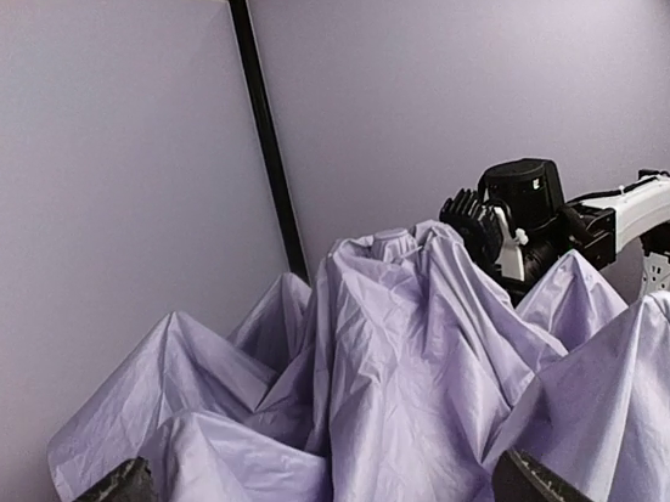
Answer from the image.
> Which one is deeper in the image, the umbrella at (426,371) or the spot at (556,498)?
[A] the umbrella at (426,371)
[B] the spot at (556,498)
A
